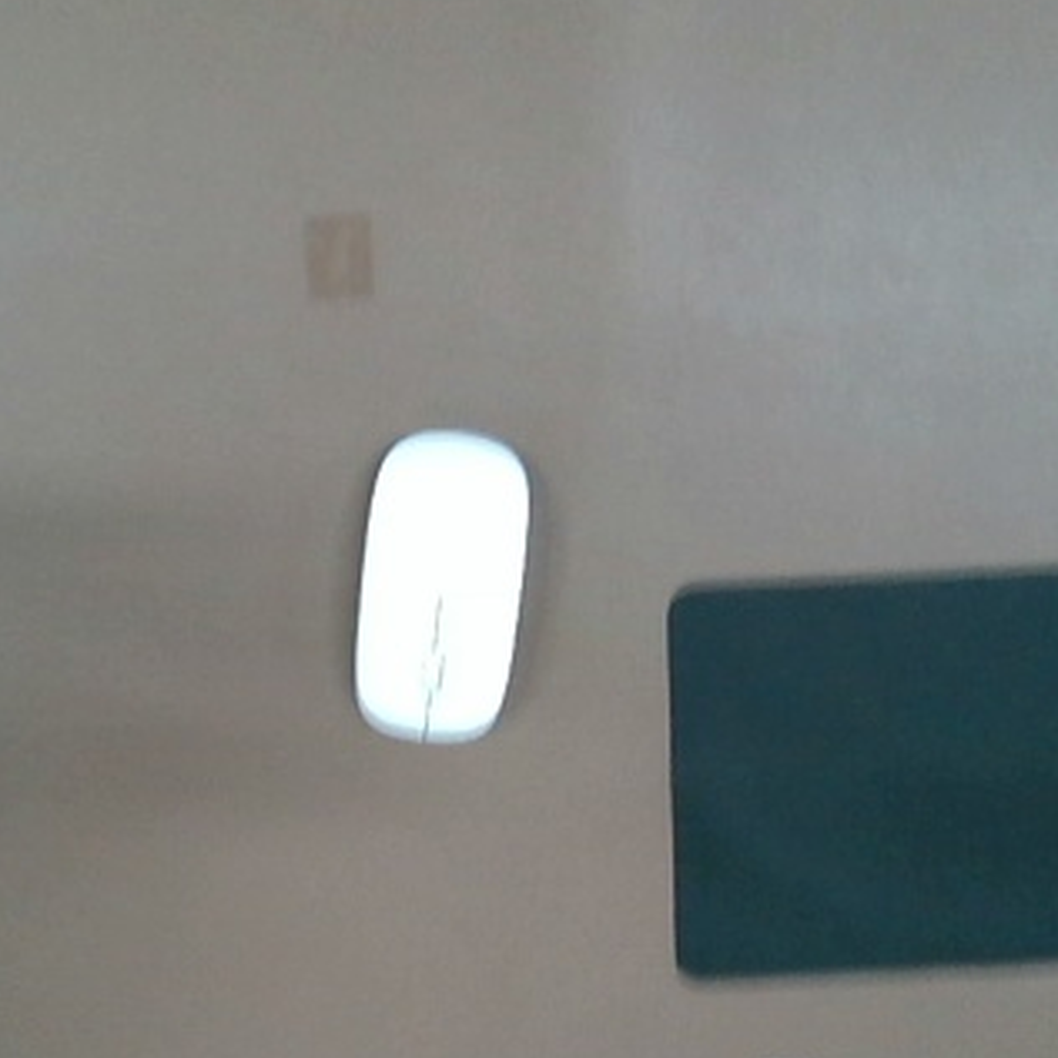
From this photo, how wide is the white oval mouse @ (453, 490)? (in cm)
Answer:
I'd say 6 centimetres.
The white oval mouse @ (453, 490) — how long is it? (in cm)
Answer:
Around 12 centimetres long.
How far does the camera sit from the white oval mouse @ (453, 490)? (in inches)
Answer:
Roughly 19 inches from the viewpoint.
